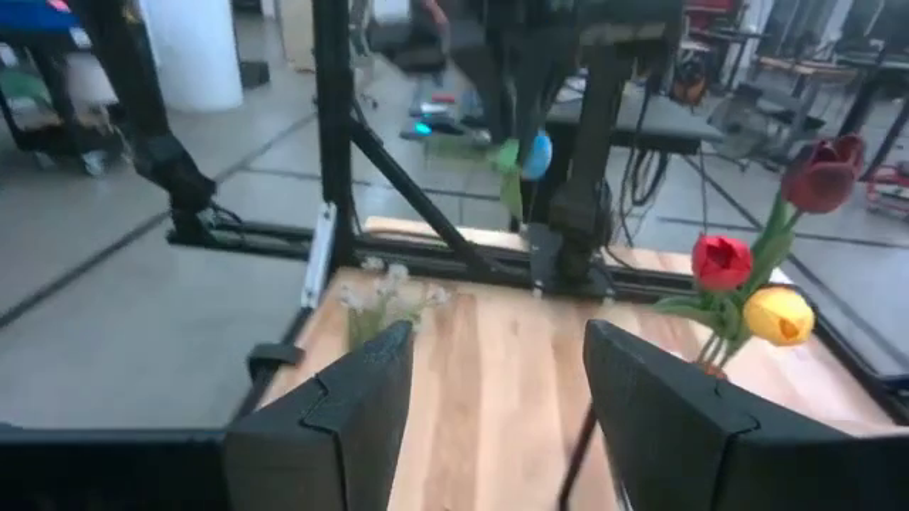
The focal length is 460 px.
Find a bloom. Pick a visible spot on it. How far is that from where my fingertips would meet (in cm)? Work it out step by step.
Where the fingertips would meet: at (500, 336), depth ~ 10.9 cm
Bloom: at (720, 257), depth ~ 26.8 cm
Ahead = object depth - fingertip depth = 26.8 - 10.9 = 15.9 cm
Right of the fingertips ~ 14.5 cm
Down from the fingertips ~ -1.9 cm
Straight-line distance = sqrt(ahead**2 + right**2 + down**2) = sqrt(15.9**2 + 14.5**2 + (-1.9)**2) = 21.6 cm
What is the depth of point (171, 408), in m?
1.449
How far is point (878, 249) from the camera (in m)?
2.926
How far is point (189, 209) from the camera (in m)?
0.702
